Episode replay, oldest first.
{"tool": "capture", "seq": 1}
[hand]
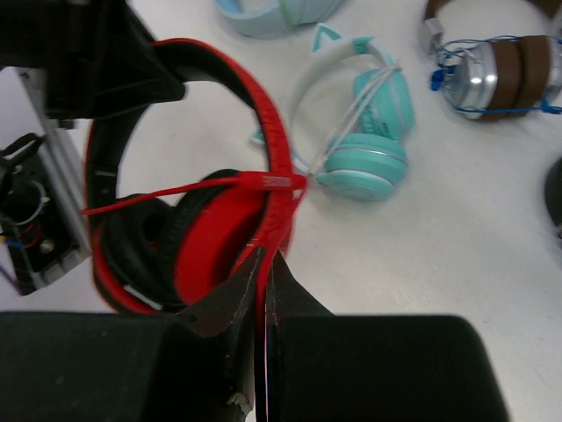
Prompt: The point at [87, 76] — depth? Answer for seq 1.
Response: 19.0 cm

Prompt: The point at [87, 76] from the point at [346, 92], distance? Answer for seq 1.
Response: 33.0 cm

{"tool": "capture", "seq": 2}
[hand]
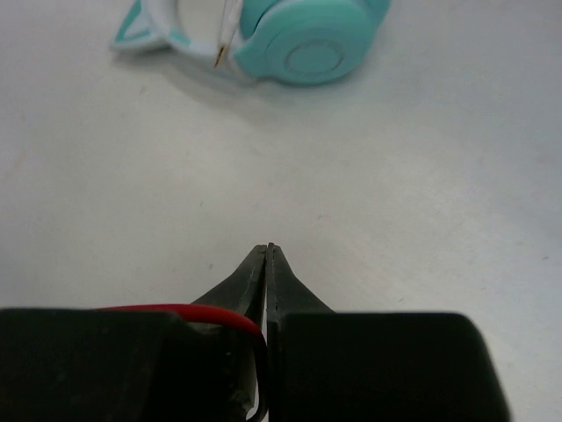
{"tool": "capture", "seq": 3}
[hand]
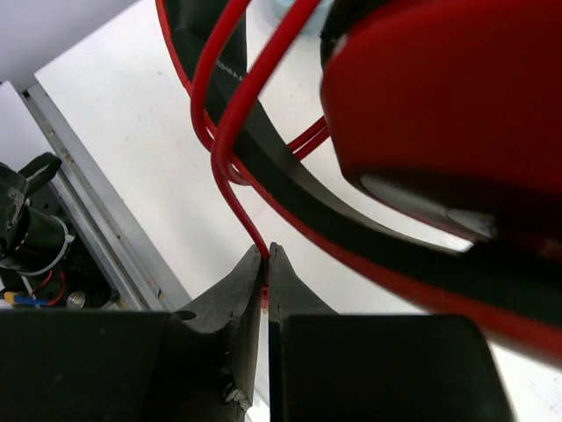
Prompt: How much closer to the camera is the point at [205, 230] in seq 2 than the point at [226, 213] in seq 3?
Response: 14.4 cm

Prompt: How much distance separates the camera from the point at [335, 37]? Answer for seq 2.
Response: 17.8 cm

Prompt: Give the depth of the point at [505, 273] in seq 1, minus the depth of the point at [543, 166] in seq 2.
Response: 14.7 cm

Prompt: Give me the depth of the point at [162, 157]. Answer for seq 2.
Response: 23.6 cm

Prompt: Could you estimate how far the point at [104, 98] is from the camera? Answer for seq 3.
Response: 45.5 cm

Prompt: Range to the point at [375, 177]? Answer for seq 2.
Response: 21.0 cm

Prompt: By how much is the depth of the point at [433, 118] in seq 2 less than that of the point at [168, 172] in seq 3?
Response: 17.7 cm

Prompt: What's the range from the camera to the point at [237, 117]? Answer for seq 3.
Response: 7.0 cm

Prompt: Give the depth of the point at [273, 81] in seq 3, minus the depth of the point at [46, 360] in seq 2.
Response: 38.7 cm

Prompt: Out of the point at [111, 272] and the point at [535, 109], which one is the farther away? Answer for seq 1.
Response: the point at [535, 109]

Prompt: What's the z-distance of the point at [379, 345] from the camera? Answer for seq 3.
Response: 3.3 cm

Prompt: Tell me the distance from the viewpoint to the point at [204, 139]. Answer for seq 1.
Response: 47.1 cm

